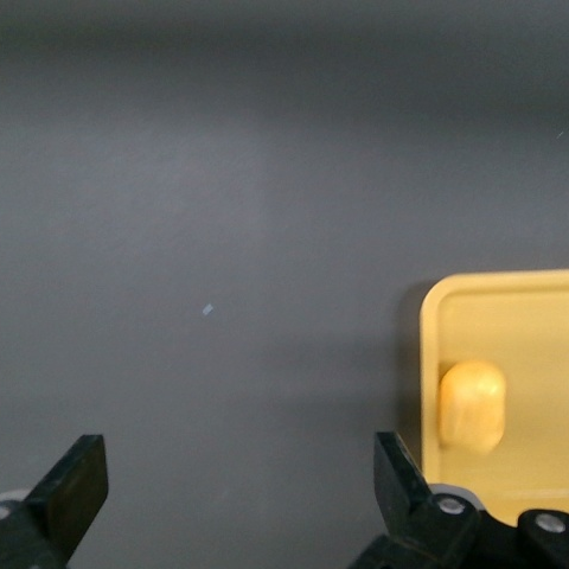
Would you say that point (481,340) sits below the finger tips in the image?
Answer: no
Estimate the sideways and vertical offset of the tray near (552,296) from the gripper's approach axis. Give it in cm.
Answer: 29.9 centimeters to the right, 2.8 centimeters up
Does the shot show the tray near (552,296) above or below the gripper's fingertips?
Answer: above
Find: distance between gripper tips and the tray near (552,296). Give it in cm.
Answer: 42.9 centimeters
